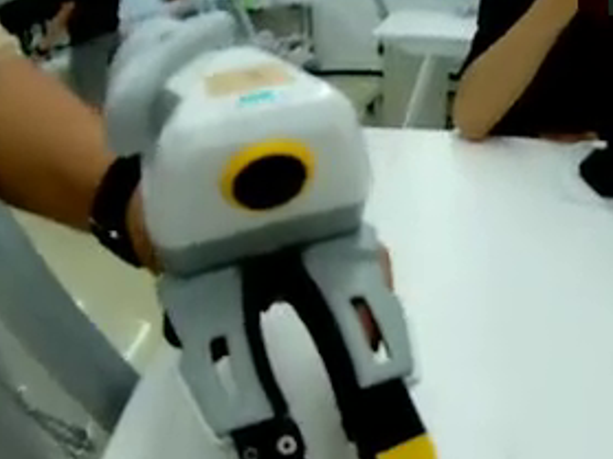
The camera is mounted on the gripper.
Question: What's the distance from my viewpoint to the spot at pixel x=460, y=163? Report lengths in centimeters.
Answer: 54.7 cm

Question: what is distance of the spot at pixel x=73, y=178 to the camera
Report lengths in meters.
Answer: 0.244 m

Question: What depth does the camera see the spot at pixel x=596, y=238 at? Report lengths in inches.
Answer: 15.2 in

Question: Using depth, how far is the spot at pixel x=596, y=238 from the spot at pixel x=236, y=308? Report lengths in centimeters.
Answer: 37.9 cm

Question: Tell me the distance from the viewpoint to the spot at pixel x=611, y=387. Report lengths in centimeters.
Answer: 23.5 cm

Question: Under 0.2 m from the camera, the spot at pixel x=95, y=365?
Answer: no

